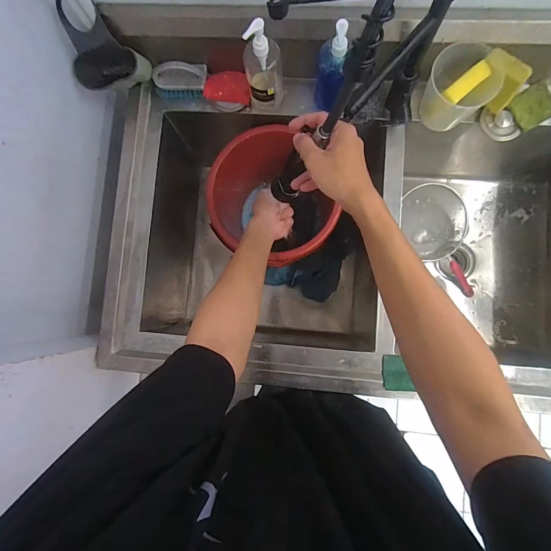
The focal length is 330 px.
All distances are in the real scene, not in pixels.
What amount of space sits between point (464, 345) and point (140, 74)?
779 mm

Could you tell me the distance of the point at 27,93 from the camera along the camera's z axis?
0.594 meters

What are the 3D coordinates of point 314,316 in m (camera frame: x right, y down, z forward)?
(0.116, 0.123, 0.988)

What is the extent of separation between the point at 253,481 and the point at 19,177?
64.8cm

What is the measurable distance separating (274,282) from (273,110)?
0.457m

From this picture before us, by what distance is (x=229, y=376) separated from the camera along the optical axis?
1.265ft

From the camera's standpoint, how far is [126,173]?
28.76 inches

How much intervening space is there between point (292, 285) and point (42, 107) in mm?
700

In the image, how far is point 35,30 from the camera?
58.9cm

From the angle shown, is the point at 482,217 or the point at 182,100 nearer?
the point at 182,100

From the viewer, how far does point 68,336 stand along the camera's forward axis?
0.761m

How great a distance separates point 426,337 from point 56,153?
29.64 inches

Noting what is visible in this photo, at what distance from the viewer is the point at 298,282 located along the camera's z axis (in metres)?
0.981

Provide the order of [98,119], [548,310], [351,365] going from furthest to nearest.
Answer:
1. [548,310]
2. [98,119]
3. [351,365]

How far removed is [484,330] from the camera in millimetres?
951

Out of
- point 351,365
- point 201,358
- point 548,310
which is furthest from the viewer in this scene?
point 548,310

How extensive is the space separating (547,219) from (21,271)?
1.302 m

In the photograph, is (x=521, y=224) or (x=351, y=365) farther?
(x=521, y=224)

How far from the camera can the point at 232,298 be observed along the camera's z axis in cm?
46.2

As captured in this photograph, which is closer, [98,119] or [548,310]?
[98,119]

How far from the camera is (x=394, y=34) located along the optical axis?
614mm

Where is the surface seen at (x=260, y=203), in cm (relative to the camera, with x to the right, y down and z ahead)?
(-2.7, -13.1, 60.0)

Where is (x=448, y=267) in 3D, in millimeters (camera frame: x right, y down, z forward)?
(501, -22, 958)
